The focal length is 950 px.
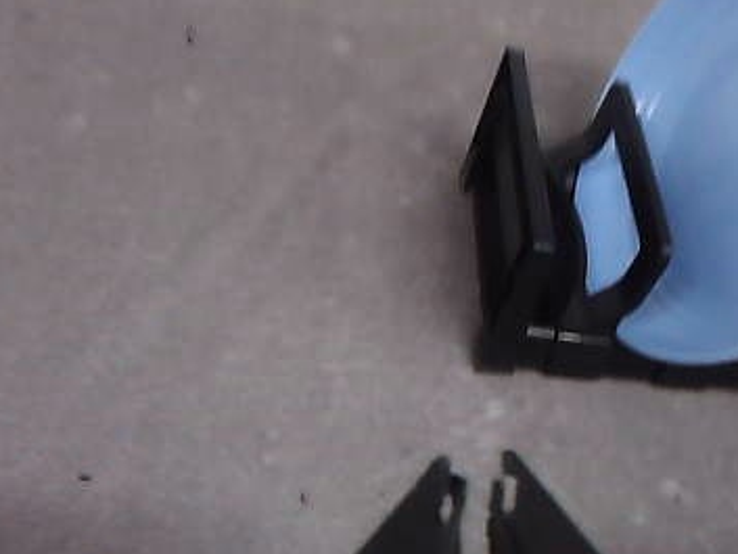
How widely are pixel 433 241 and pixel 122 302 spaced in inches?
5.41

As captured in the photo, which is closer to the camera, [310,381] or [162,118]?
[310,381]

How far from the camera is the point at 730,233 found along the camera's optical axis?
0.379 m

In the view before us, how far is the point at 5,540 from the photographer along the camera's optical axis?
1.049 feet

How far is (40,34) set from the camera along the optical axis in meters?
0.477

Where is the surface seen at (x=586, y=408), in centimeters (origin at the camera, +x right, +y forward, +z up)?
(9.1, 39.1, -5.5)

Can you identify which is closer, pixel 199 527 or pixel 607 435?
pixel 199 527

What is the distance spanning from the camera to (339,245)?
0.425 m

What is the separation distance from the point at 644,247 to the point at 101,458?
8.41 inches

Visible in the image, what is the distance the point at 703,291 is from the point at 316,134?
20.0 centimetres

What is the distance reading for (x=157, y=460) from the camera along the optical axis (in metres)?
0.345

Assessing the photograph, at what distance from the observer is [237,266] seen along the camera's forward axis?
1.335ft

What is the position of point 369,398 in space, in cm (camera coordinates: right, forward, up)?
(0.0, 37.6, -4.8)

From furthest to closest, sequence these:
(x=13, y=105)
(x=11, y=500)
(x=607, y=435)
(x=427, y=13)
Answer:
(x=427, y=13)
(x=13, y=105)
(x=607, y=435)
(x=11, y=500)

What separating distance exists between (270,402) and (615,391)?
145mm

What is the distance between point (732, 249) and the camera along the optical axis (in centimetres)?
37.5

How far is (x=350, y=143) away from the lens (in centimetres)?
46.8

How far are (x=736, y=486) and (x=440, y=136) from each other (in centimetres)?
22.2

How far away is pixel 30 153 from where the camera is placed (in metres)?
0.427

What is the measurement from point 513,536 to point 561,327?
28.9cm

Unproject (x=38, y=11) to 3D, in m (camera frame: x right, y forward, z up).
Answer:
(-0.161, 0.488, 0.131)

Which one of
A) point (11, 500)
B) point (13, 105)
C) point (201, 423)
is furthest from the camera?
point (13, 105)

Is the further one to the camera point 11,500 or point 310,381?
point 310,381
